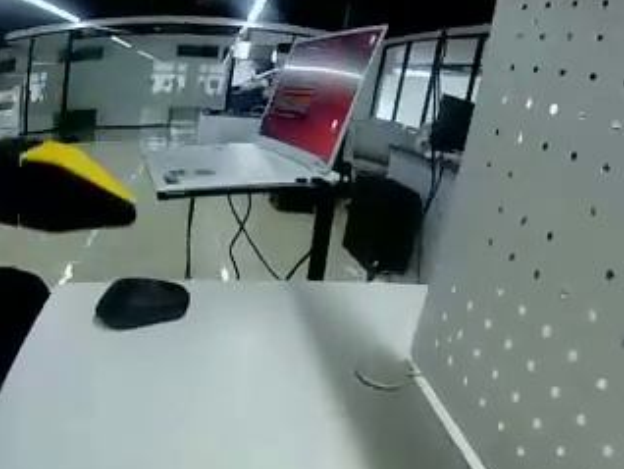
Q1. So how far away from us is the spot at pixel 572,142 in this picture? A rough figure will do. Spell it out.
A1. Twenty-one centimetres.

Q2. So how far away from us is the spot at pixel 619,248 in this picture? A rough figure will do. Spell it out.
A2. Seventeen centimetres.

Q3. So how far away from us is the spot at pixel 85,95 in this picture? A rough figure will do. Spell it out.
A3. Five hundred nine centimetres.

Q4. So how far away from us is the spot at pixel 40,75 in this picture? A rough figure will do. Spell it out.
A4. Four hundred seventy-three centimetres.

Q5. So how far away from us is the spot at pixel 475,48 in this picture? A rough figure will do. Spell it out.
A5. Four hundred twenty-six centimetres.

